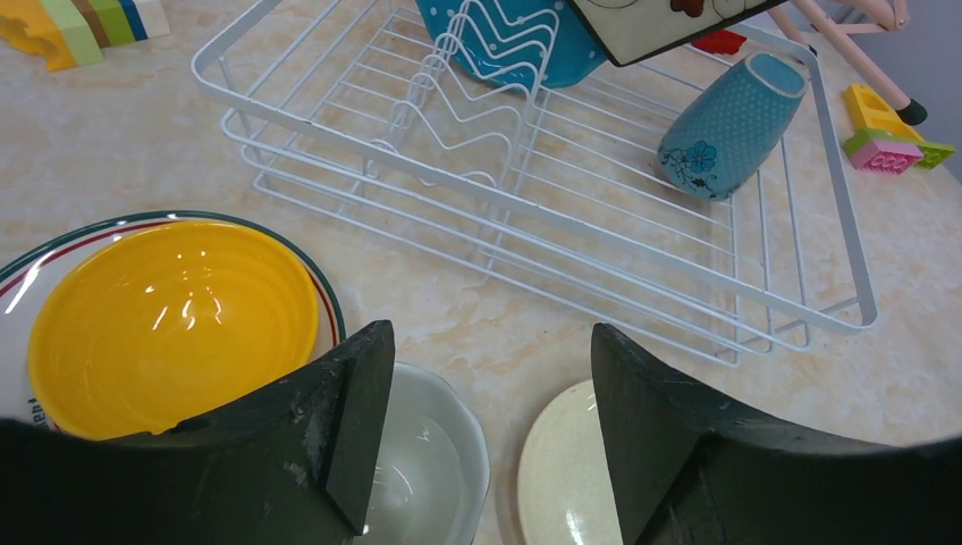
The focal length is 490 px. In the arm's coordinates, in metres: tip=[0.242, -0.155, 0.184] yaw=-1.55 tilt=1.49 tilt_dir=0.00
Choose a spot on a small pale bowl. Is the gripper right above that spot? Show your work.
Small pale bowl: at (436, 419)
Going straight down, the gripper lands at: (456, 400)
Offset right in the picture ≈ -0.006 m
Offset up in the picture ≈ -0.004 m
Picture right, in the arm's axes = (cos(yaw), sin(yaw)) = (cos(-1.55), sin(-1.55)) = (0.021, -1.000)
Picture up, in the arm's axes = (-sin(yaw), cos(yaw)) = (1.000, 0.021)
Move = offset right × picture right + offset up × picture up = -0.006 × (0.021, -1.000) + (-0.004) × (1.000, 0.021) = (-0.004, 0.006) m
Goal = tip + move = (0.242, -0.155) + (-0.004, 0.006) = (0.238, -0.149) m
Length of the move = √((-0.004)² + 0.006²) = 0.007 m
Lined up (within 0.02 m)? 0.007 < 0.02, so yes
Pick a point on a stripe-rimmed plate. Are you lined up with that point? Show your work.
Stripe-rimmed plate: at (38, 269)
Going straight down, the gripper lands at: (456, 400)
Offset right in the picture ≈ -0.218 m
Offset up in the picture ≈ 0.083 m
Picture right, in the arm's axes = (cos(yaw), sin(yaw)) = (cos(-1.55), sin(-1.55)) = (0.021, -1.000)
Picture up, in the arm's axes = (-sin(yaw), cos(yaw)) = (1.000, 0.021)
Move = offset right × picture right + offset up × picture up = -0.218 × (0.021, -1.000) + 0.083 × (1.000, 0.021) = (0.078, 0.220) m
Goal = tip + move = (0.242, -0.155) + (0.078, 0.220) = (0.320, 0.065) m
Length of the move = √(0.078² + 0.220²) = 0.233 m
Lined up (within 0.02 m)? 0.233 ≥ 0.02, so no
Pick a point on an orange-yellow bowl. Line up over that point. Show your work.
Orange-yellow bowl: at (175, 324)
Going straight down, the gripper lands at: (456, 400)
Offset right in the picture ≈ -0.140 m
Offset up in the picture ≈ 0.056 m
Picture right, in the arm's axes = (cos(yaw), sin(yaw)) = (cos(-1.55), sin(-1.55)) = (0.021, -1.000)
Picture up, in the arm's axes = (-sin(yaw), cos(yaw)) = (1.000, 0.021)
Move = offset right × picture right + offset up × picture up = -0.140 × (0.021, -1.000) + 0.056 × (1.000, 0.021) = (0.053, 0.141) m
Goal = tip + move = (0.242, -0.155) + (0.053, 0.141) = (0.295, -0.014) m
Length of the move = √(0.053² + 0.141²) = 0.151 m
Lined up already (within 0.02 m)? 0.151 ≥ 0.02, so no
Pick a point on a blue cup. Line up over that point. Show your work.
Blue cup: at (719, 141)
Going straight down, the gripper lands at: (456, 400)
Offset right in the picture ≈ 0.209 m
Offset up in the picture ≈ 0.242 m
Picture right, in the arm's axes = (cos(yaw), sin(yaw)) = (cos(-1.55), sin(-1.55)) = (0.021, -1.000)
Picture up, in the arm's axes = (-sin(yaw), cos(yaw)) = (1.000, 0.021)
Move = offset right × picture right + offset up × picture up = 0.209 × (0.021, -1.000) + 0.242 × (1.000, 0.021) = (0.246, -0.204) m
Goal = tip + move = (0.242, -0.155) + (0.246, -0.204) = (0.488, -0.359) m
Length of the move = √(0.246² + (-0.204)²) = 0.320 m
Lined up already (within 0.02 m)? 0.320 ≥ 0.02, so no
